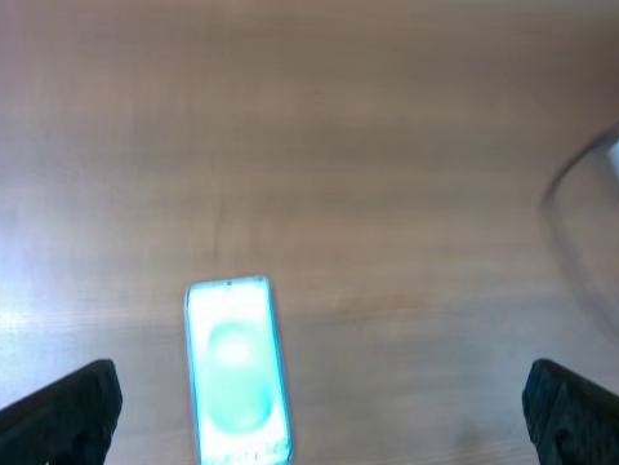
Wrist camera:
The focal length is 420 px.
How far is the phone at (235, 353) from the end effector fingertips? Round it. Roughly 27 cm.
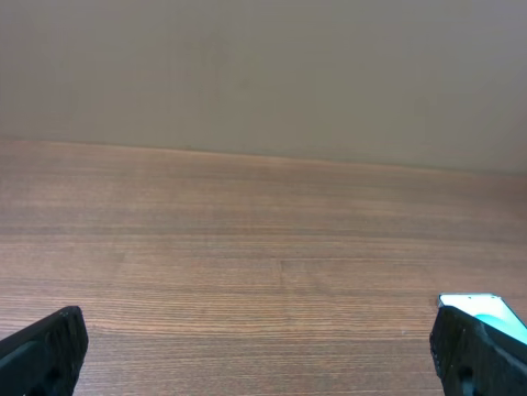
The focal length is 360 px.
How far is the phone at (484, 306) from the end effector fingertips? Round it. Roughly 34 cm.
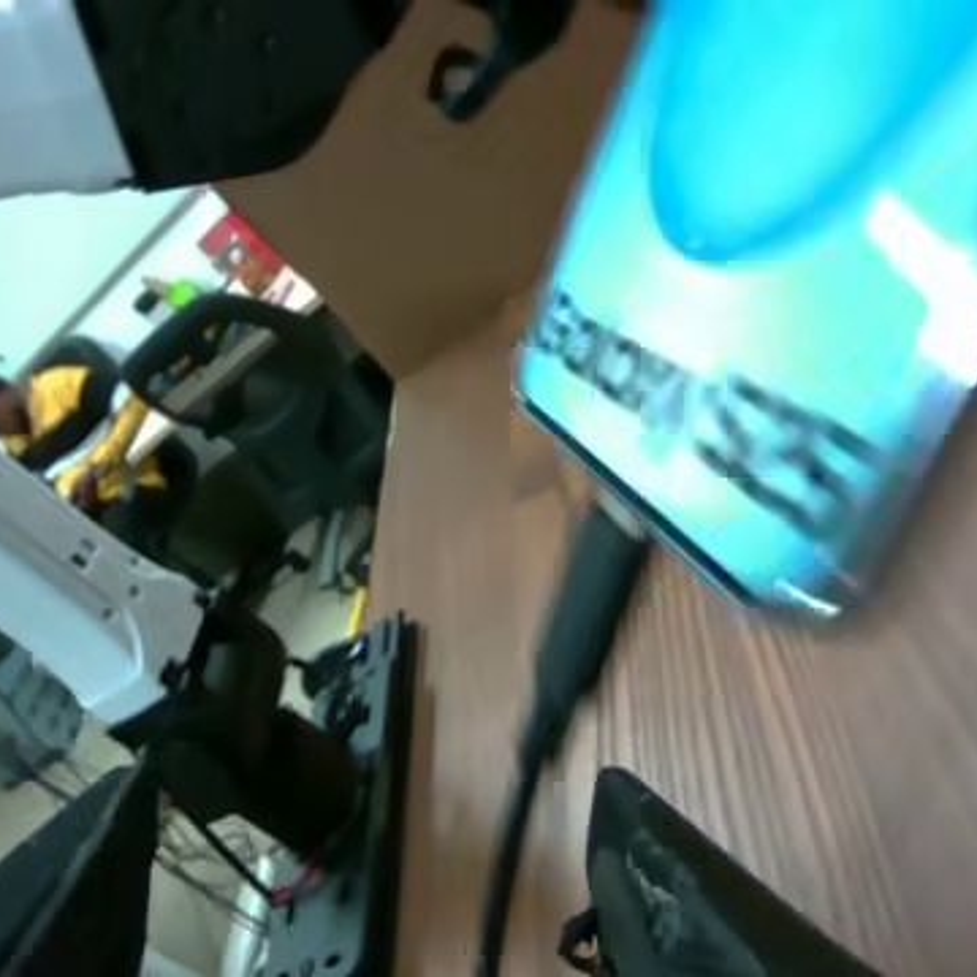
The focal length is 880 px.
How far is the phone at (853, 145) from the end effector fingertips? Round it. Roughly 8 cm.
